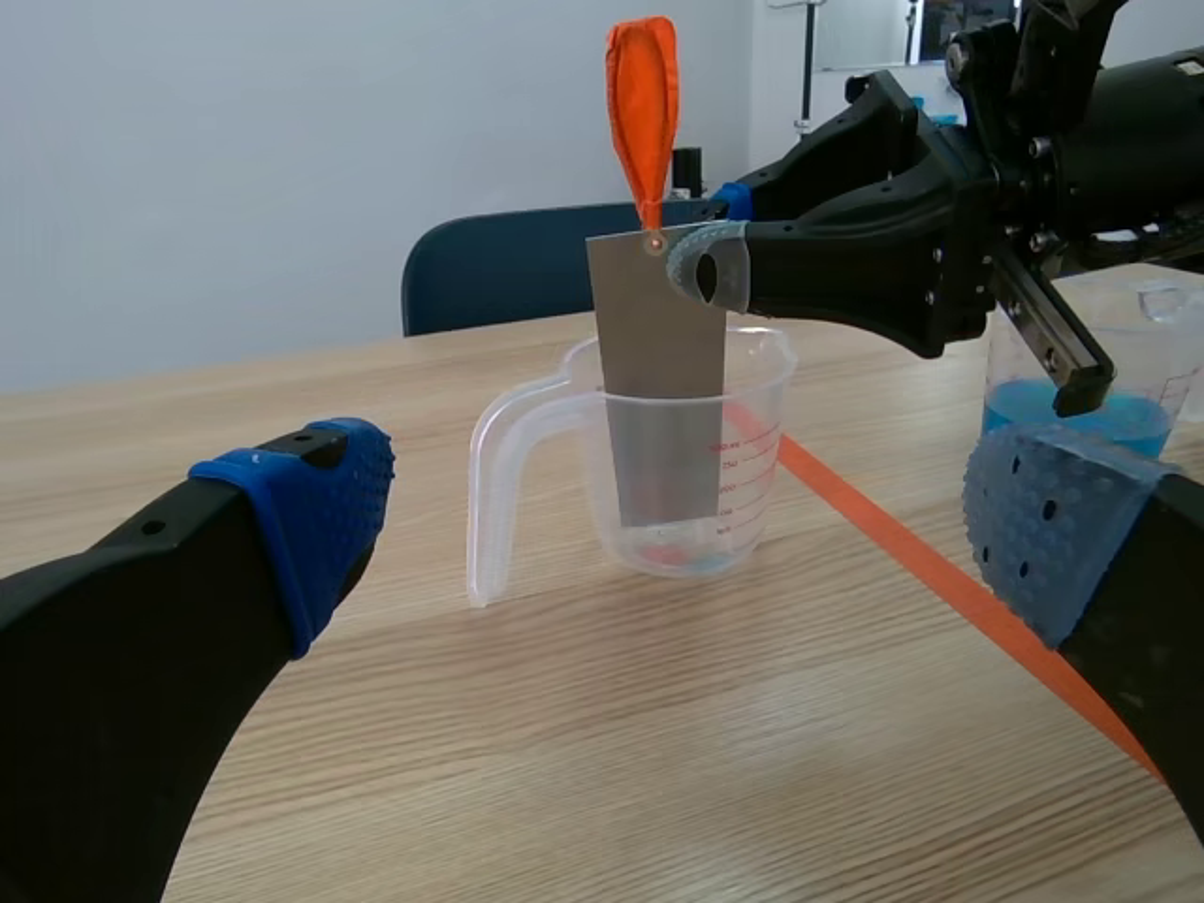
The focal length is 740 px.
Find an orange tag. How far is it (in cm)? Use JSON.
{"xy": [640, 104], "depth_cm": 17.6}
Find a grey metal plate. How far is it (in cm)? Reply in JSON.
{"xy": [657, 360], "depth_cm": 24.8}
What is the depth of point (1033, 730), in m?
0.230
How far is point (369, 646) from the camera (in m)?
0.280
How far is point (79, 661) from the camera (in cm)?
6.2
